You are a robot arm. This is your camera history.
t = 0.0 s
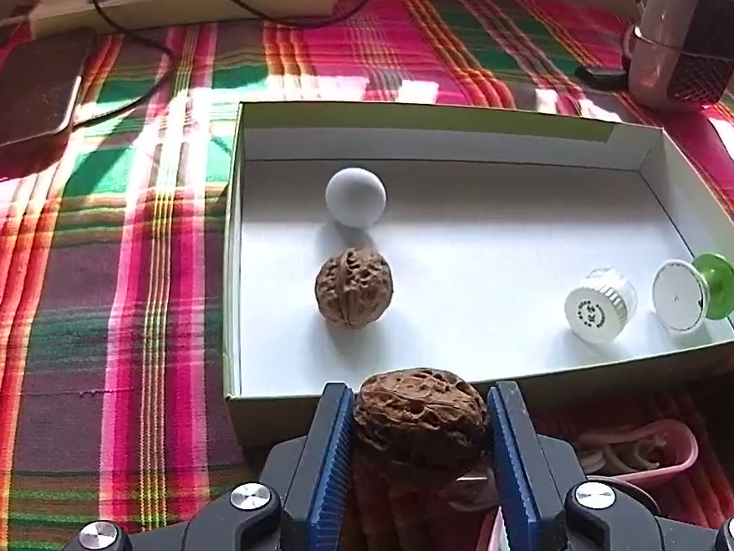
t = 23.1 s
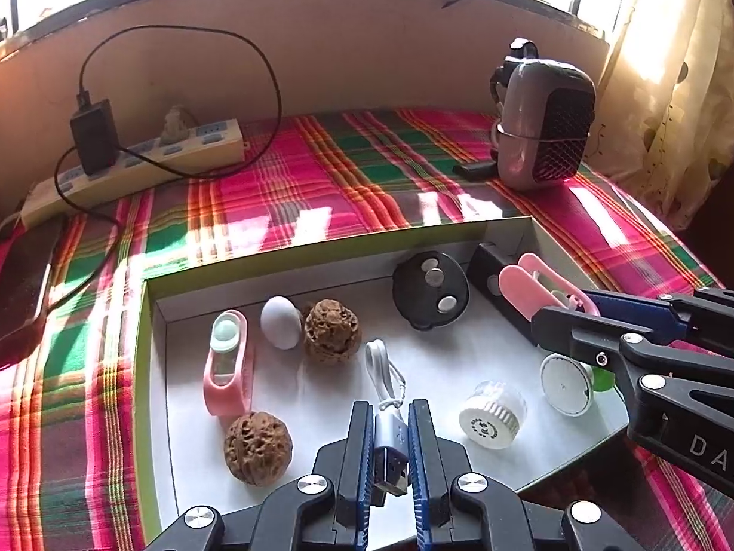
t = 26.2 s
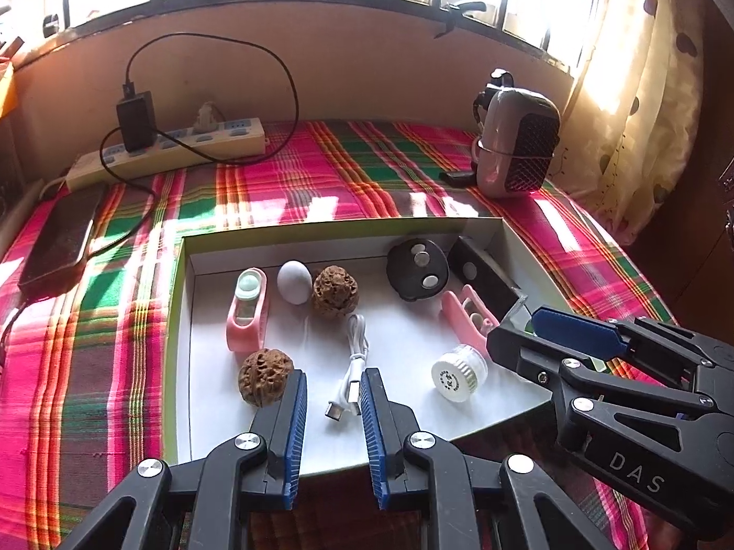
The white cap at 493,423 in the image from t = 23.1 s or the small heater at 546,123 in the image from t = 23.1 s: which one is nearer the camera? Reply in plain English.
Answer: Looking at the white cap at 493,423 in the image from t = 23.1 s and the small heater at 546,123 in the image from t = 23.1 s, the camera sits closer to the white cap.
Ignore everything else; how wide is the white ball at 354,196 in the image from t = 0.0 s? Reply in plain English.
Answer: The white ball at 354,196 in the image from t = 0.0 s has a width of 0.026 meters.
